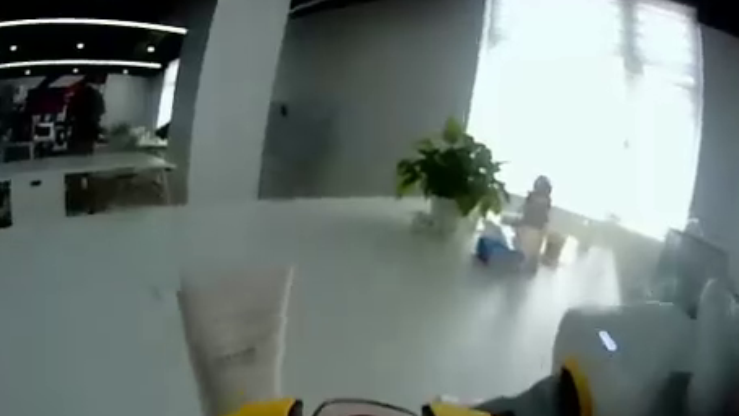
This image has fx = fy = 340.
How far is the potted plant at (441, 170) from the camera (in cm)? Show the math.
Physical size ≈ 31.0 cm
Endpoints: (417, 146), (485, 214)
Size in the image = √((485 - 417)² + (214 - 146)²) = 96 px
Distance from the camera = focal length × physical size / size in the image = 340 × 31.0 / 96 = 109.8 cm
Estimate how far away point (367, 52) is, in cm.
258.4
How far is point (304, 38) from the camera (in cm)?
301.3
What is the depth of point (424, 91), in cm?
232.5
